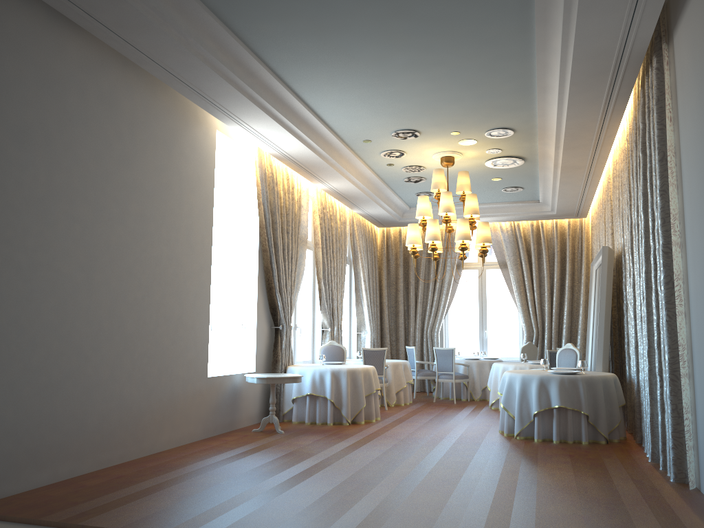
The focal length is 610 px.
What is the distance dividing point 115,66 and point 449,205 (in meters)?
5.24

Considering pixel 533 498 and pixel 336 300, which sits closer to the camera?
pixel 533 498

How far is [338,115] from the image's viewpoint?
838 cm

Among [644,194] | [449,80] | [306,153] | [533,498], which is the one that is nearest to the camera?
[533,498]

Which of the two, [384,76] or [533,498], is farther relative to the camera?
[384,76]

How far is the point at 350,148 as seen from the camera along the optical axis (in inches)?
388

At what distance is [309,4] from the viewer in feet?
18.4

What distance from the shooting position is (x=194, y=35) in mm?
5865

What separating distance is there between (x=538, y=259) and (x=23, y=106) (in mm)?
11736

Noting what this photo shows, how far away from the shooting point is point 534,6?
18.4ft

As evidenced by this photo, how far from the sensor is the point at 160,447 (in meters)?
6.83

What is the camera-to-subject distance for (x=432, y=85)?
7.37 m

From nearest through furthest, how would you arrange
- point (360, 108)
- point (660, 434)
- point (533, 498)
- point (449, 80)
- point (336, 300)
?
point (533, 498) → point (660, 434) → point (449, 80) → point (360, 108) → point (336, 300)

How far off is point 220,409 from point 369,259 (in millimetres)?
6977

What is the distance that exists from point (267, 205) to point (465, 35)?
428 centimetres

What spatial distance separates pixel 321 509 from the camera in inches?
180

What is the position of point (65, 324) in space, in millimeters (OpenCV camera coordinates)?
(-2593, 551, 5522)

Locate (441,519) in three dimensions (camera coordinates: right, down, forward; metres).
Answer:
(0.64, 1.82, 4.36)

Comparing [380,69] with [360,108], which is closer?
[380,69]

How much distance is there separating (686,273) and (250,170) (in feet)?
20.8

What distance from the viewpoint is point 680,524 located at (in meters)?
4.27

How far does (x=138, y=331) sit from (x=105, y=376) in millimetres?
660

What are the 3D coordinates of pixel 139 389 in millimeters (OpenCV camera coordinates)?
(-2264, 1339, 6508)
